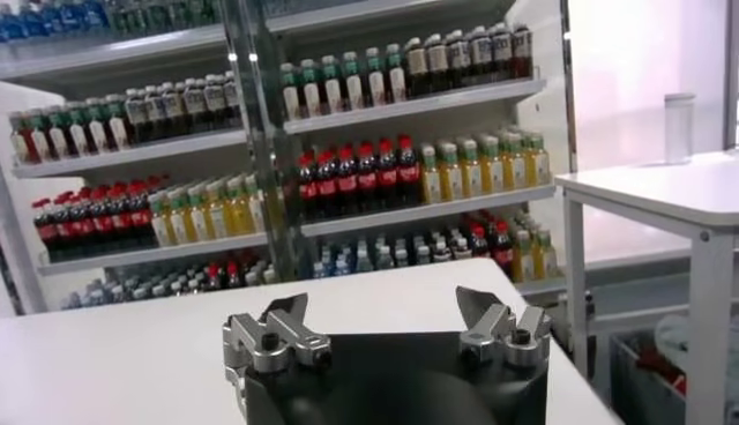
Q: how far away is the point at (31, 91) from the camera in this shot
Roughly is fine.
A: 178 cm.
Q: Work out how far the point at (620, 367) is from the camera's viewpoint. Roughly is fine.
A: I'd say 118 cm.
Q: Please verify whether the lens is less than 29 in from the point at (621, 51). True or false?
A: False
